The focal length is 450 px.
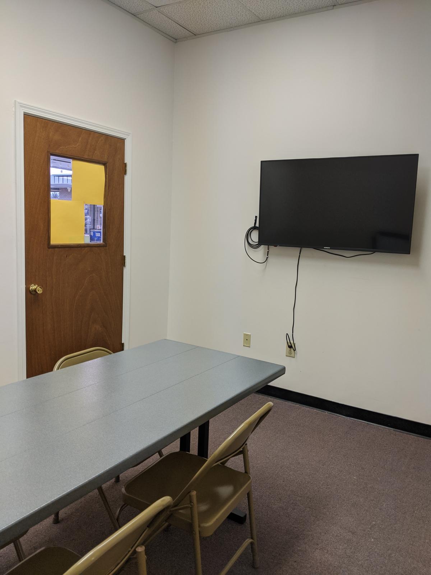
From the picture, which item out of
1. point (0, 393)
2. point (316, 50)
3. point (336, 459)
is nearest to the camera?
point (0, 393)

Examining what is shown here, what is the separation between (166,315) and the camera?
4469 mm

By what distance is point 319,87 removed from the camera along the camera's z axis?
3.47 metres

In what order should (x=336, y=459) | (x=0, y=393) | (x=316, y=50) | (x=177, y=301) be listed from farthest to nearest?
(x=177, y=301) → (x=316, y=50) → (x=336, y=459) → (x=0, y=393)

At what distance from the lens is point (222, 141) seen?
13.1ft

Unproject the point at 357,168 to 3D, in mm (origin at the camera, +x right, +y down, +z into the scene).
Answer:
(1018, -853, 3246)

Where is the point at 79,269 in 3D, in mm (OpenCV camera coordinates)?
(-1042, -136, 3473)

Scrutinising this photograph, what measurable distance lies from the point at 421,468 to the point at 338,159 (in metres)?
2.16

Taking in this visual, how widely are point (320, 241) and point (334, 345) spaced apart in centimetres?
83

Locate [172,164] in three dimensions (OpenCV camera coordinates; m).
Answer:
(-0.41, -1.17, 4.30)

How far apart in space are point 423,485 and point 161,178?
3.17 metres

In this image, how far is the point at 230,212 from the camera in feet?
13.1

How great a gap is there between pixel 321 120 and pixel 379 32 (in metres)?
0.68

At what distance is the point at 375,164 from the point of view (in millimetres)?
3168

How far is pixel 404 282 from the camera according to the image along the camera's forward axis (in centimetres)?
324

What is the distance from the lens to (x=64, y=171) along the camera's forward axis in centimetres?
327

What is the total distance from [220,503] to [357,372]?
207 centimetres

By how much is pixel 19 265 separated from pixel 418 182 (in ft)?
9.10

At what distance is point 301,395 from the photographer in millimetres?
3773

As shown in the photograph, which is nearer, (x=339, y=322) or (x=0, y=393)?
(x=0, y=393)

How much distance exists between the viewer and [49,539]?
2.06 m

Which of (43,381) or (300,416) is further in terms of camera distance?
(300,416)

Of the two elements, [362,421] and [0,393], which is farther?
[362,421]
